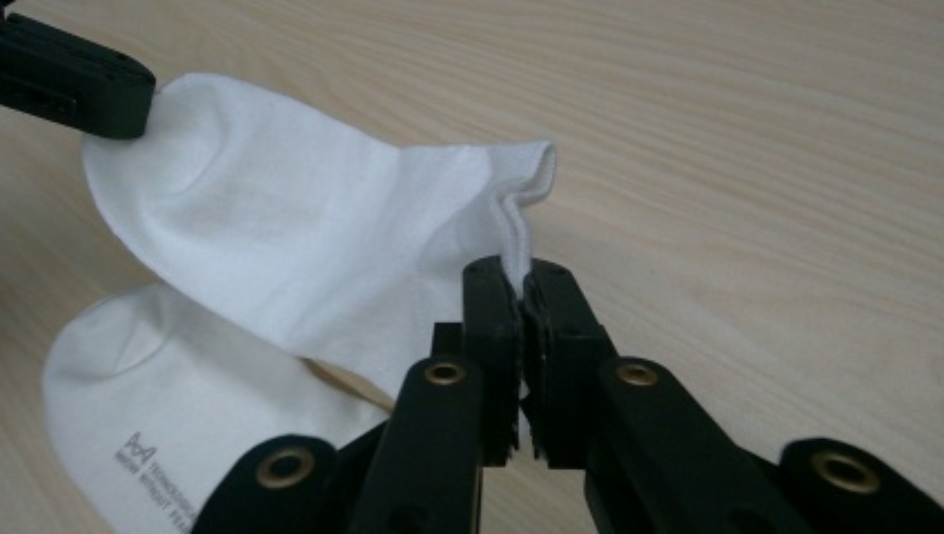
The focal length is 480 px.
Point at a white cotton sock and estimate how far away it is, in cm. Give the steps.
Location: (312, 228)
Edges: (280, 347), (327, 118)
Apparent size = √((327 - 280)² + (347 - 118)²) = 234 px
True size ≈ 8.7 cm
Depth = focal length × true size / apparent size = 480 × 8.7 / 234 = 17.8 cm
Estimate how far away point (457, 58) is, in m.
0.260
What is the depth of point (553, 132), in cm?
22.8
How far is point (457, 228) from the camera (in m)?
0.135
